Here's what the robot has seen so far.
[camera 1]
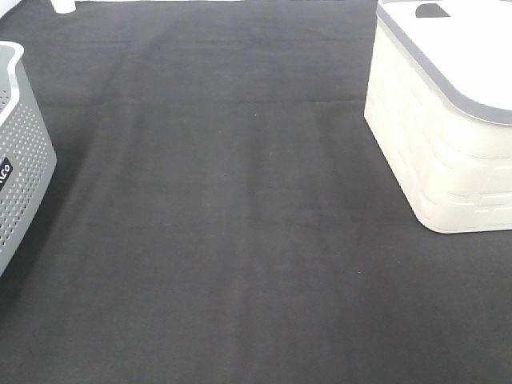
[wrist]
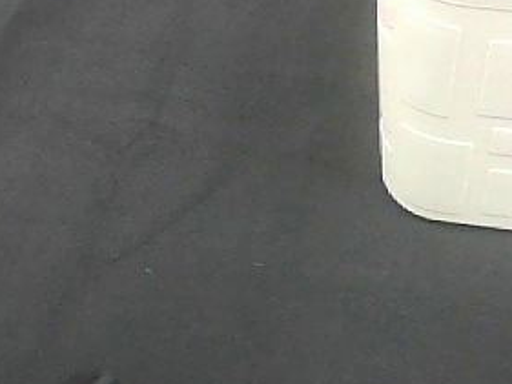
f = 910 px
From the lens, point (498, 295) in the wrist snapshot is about 0.424 meters away.
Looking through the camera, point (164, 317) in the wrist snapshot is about 0.429 meters away.
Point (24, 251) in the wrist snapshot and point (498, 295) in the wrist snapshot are 0.230 meters apart.
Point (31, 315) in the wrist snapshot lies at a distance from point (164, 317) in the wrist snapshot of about 0.061 meters.
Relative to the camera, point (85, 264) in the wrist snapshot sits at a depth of 0.451 meters.
